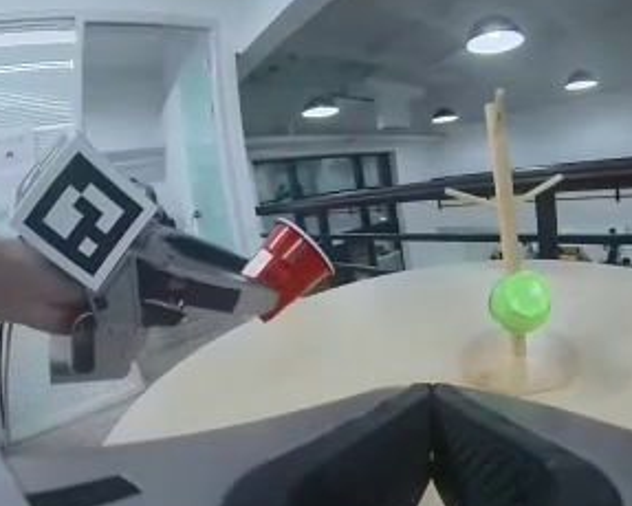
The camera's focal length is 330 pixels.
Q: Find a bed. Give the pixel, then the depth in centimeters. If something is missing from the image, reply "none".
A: none
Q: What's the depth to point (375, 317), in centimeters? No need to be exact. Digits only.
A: 65
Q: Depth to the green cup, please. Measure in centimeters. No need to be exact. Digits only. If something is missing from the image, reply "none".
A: 27
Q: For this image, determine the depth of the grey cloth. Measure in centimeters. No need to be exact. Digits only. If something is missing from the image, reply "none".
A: none
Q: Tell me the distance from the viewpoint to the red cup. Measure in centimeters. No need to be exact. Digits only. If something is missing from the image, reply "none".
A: 30
